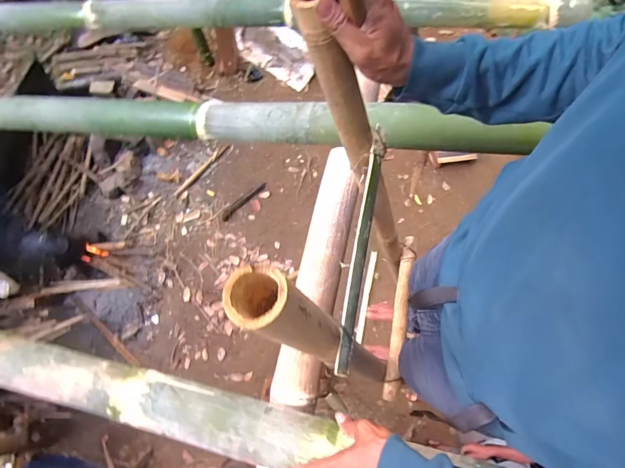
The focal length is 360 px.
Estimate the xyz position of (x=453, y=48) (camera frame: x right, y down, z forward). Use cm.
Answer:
(14.2, -18.6, 36.3)

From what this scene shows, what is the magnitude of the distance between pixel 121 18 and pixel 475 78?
88.5cm

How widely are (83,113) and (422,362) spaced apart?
833mm

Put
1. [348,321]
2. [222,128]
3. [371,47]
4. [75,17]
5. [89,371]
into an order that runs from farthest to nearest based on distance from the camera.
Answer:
[75,17] → [222,128] → [89,371] → [348,321] → [371,47]

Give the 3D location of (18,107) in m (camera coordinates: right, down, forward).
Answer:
(-0.644, -0.278, 0.794)

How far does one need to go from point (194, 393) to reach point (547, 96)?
56.7 centimetres

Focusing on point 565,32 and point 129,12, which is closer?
point 565,32

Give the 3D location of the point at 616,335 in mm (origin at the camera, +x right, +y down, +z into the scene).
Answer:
(169, 56, 202)

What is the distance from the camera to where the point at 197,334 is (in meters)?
2.68

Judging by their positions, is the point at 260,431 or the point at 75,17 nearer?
the point at 260,431

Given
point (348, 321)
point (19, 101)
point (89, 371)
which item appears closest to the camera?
point (348, 321)

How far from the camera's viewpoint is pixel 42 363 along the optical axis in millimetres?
575

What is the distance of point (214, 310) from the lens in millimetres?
2759

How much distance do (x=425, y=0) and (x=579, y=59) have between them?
444mm

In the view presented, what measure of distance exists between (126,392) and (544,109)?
648 millimetres

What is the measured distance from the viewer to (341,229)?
1.965 feet

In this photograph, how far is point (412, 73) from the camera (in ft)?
1.18

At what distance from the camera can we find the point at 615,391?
204 millimetres

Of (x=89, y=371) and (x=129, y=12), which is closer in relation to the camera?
(x=89, y=371)

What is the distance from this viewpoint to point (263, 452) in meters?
0.47

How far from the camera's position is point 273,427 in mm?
477

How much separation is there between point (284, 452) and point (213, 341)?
7.895 ft

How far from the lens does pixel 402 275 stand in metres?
0.89
